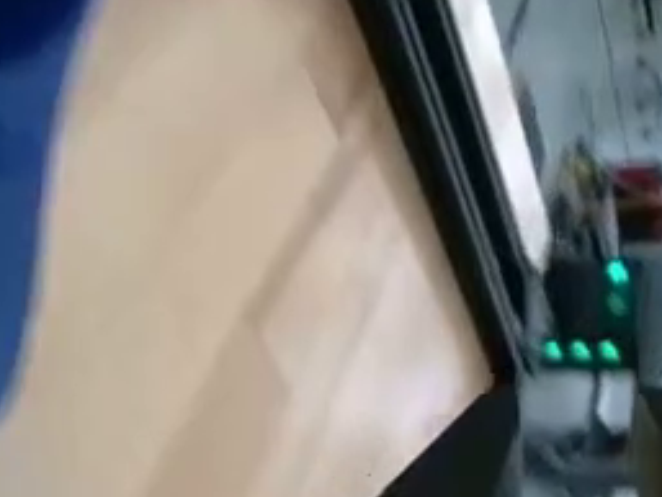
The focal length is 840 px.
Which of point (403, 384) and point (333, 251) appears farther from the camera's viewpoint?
point (403, 384)

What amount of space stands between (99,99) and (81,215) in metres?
0.036

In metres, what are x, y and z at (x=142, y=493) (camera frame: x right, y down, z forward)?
(-0.057, 0.077, 0.272)

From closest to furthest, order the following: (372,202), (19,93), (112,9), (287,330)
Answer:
(19,93)
(112,9)
(287,330)
(372,202)

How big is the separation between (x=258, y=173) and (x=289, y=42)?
6.2 cm

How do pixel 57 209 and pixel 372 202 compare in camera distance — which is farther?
pixel 372 202

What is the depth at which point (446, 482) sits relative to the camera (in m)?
0.072

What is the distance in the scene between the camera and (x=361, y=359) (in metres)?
0.401

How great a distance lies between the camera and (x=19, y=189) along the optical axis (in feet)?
0.538

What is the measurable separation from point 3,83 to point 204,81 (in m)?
0.152

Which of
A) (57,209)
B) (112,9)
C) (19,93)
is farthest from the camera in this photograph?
(112,9)

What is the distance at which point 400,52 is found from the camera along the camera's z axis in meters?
0.412

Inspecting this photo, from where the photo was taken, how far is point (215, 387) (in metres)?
0.305

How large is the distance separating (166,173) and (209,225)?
27 mm

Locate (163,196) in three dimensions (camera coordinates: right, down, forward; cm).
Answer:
(-5.2, -1.7, 28.7)

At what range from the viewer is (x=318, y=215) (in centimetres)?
37.2

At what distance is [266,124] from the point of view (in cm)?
34.0

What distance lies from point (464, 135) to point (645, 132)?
465.8cm

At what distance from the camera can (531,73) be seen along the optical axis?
359.4cm

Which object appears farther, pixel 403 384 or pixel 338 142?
pixel 403 384

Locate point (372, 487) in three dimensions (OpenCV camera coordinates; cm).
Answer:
(2.1, 11.6, 40.3)

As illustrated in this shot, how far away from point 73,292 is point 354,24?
212 millimetres

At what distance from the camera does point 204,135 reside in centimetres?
30.7
